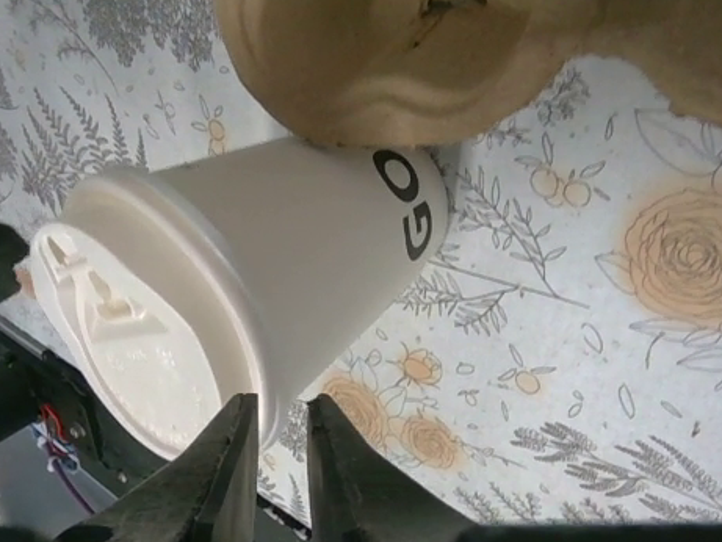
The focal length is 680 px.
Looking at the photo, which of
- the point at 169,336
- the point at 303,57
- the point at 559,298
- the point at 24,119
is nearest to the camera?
the point at 169,336

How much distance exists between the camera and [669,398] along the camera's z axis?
22.6 cm

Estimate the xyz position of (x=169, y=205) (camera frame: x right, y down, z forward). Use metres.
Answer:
(-0.045, -0.015, 0.155)

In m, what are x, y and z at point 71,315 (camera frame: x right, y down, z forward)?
(-0.083, 0.013, 0.186)

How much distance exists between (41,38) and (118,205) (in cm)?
25.4

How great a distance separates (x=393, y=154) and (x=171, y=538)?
0.173m

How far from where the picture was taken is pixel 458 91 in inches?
6.77

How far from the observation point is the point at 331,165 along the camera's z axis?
20.3 cm

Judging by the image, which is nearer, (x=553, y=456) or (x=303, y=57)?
(x=303, y=57)

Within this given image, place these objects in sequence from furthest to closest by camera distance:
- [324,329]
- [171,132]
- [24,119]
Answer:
[24,119] > [171,132] > [324,329]

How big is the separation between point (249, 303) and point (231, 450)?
0.189 feet

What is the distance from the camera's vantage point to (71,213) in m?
0.166

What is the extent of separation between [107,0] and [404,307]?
198 millimetres

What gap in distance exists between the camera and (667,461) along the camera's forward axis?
0.771 ft

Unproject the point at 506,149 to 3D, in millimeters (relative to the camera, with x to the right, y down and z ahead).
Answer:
(46, -38, 225)

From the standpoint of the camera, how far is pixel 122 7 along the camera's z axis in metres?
0.307

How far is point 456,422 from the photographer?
0.943 feet

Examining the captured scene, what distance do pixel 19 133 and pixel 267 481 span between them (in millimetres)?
269

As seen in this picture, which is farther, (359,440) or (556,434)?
(556,434)

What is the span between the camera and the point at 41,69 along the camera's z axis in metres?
0.369

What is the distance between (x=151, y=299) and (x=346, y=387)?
0.179 metres

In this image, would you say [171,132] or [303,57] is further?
[171,132]

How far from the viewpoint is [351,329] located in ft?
0.654
